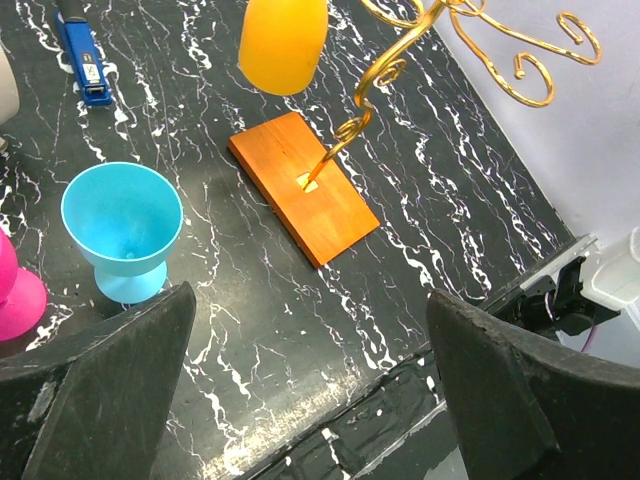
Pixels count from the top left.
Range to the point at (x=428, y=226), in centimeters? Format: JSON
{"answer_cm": 62.6}
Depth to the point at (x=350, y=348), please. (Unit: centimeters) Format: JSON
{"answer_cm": 50.2}
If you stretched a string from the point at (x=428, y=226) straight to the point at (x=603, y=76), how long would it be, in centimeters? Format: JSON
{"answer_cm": 41.1}
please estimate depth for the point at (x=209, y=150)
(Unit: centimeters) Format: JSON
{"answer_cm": 52.6}
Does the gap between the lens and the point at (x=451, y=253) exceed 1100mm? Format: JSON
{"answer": false}
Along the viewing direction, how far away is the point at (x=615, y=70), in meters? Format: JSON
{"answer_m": 0.650}
